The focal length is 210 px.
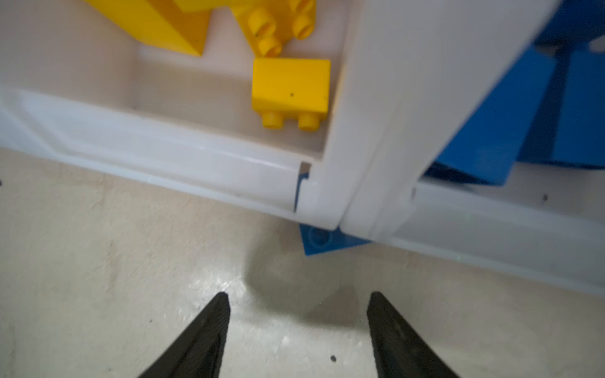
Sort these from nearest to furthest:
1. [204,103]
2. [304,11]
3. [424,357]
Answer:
[424,357] < [304,11] < [204,103]

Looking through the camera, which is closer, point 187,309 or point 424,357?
point 424,357

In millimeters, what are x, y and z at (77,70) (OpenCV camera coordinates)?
(-87, -42, 83)

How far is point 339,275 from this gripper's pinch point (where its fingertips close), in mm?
27

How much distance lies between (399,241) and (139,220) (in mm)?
129

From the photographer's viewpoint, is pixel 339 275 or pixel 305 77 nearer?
pixel 305 77

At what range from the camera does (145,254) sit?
0.117 metres

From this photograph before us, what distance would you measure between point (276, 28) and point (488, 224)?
0.097m

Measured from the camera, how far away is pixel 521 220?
0.058m

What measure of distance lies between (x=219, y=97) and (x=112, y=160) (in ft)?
0.169

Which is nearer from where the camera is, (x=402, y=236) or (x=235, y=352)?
(x=402, y=236)

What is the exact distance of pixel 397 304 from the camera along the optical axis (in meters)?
0.107

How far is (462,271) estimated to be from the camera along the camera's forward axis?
0.104 m

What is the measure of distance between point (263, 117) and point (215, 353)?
0.092 metres

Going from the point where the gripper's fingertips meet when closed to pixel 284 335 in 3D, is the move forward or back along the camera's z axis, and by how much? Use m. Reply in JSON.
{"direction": "forward", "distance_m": 0.018}

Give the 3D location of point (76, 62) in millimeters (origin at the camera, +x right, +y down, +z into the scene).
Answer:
(-87, -45, 82)

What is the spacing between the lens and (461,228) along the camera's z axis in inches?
2.50

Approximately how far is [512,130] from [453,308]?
3.30 inches

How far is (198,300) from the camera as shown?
0.379 feet

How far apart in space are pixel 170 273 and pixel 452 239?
0.131 meters

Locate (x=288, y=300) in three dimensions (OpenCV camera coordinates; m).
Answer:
(-0.006, 0.056, 0.112)

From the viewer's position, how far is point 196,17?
9.3cm

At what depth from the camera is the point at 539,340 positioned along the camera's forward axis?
0.337 feet

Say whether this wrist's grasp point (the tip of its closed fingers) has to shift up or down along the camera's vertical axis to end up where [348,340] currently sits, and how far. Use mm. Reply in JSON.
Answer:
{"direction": "down", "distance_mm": 24}

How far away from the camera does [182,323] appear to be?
11.7cm

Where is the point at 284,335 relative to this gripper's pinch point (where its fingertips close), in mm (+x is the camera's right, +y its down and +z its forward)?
(-7, 24, 18)

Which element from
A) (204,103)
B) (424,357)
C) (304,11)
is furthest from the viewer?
(204,103)
